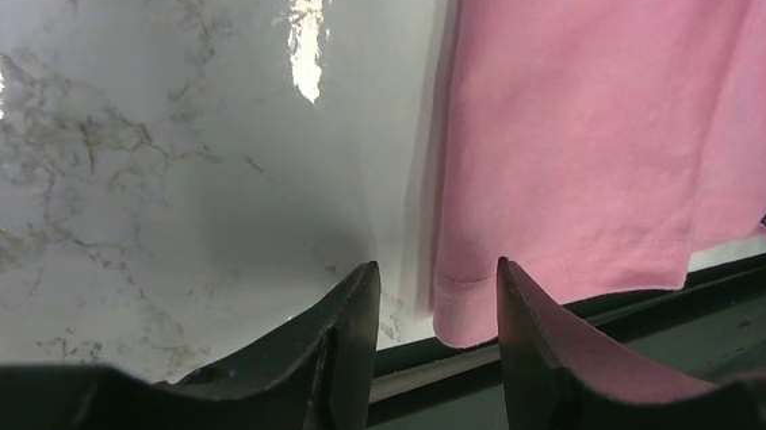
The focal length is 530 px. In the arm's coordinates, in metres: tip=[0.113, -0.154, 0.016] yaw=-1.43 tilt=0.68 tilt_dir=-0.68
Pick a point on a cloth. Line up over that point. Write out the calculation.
Cloth: pixel (659, 58)
Where the gripper would land: (414, 257)
Offset right in the image ≈ 0.084 m
Offset up in the image ≈ 0.053 m
Image right, in the arm's axes = (cos(yaw), sin(yaw)) = (cos(-1.43), sin(-1.43)) = (0.140, -0.990)
Image up, in the arm's axes = (-sin(yaw), cos(yaw)) = (0.990, 0.140)
Move = offset right × image right + offset up × image up = 0.084 × (0.140, -0.990) + 0.053 × (0.990, 0.140) = (0.064, -0.076) m
Goal = tip + move = (0.113, -0.154) + (0.064, -0.076) = (0.177, -0.230) m
Distance to move = √(0.064² + (-0.076)²) = 0.099 m
Lined up before the move (within 0.02 m)? 0.099 ≥ 0.02, so no
